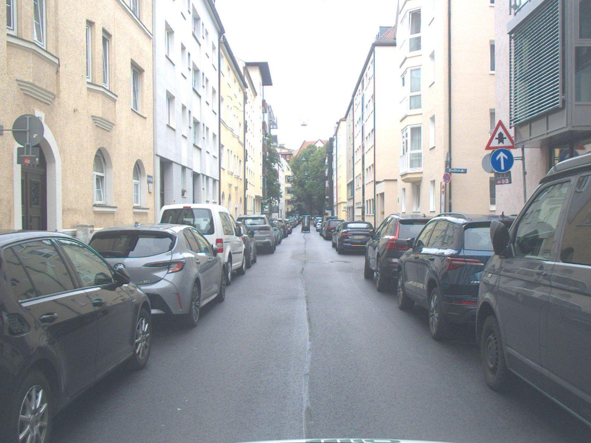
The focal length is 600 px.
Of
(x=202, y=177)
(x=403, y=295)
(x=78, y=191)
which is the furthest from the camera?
(x=202, y=177)

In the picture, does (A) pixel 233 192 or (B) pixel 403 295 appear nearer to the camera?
(B) pixel 403 295

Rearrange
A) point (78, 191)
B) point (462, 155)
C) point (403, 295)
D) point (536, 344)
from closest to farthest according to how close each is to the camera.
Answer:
point (536, 344) < point (403, 295) < point (78, 191) < point (462, 155)

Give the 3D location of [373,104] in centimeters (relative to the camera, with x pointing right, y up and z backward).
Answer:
(669, 952, -5058)

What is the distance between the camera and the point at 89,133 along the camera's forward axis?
1636cm

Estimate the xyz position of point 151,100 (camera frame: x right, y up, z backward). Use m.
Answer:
(-5.49, 4.41, -23.06)

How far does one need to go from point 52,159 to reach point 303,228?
5958 cm

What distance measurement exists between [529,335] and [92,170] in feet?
46.7

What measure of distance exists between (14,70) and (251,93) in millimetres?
55457

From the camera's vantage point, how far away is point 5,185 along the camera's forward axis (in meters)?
11.8

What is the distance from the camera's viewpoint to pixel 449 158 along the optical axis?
24.1 meters

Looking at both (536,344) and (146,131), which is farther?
(146,131)

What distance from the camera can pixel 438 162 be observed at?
26.0m

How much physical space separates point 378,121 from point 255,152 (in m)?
26.6

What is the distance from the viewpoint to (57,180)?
46.4 ft

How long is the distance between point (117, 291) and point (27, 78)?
857cm

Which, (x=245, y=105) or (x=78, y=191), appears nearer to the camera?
(x=78, y=191)

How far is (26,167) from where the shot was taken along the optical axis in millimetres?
13079

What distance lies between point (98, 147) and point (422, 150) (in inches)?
670

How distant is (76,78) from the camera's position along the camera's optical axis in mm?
15427

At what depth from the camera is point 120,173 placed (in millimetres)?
19057

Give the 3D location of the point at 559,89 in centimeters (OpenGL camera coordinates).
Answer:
(523, 250, -1162)

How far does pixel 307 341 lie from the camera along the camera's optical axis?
7424 mm
